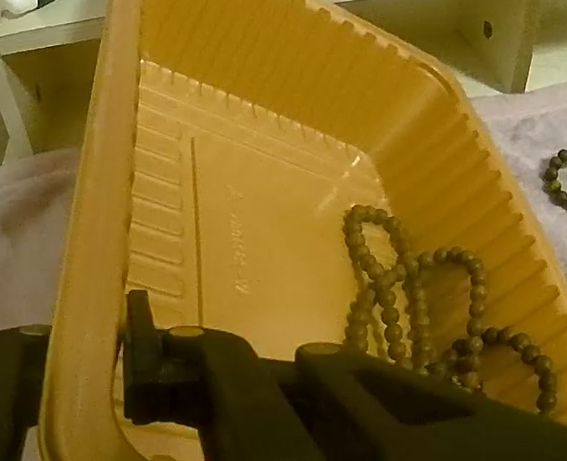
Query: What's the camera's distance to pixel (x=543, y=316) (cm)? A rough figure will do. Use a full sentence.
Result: Seen from the camera, pixel (x=543, y=316) lies at a depth of 24 cm.
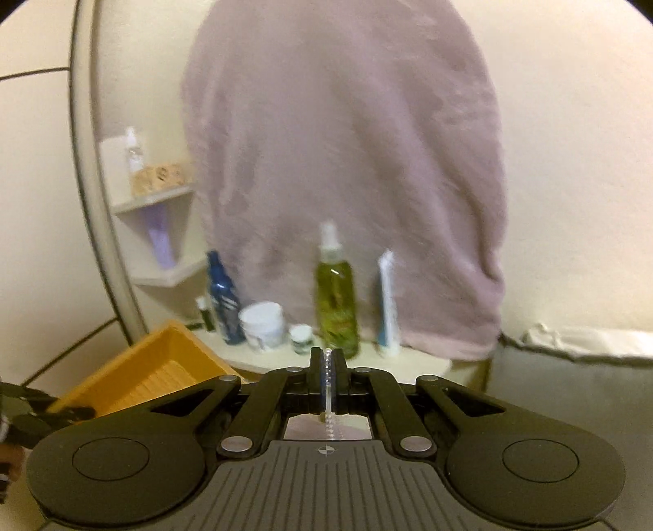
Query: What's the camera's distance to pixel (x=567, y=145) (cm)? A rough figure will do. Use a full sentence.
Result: Seen from the camera, pixel (x=567, y=145) lies at a depth of 24 cm.
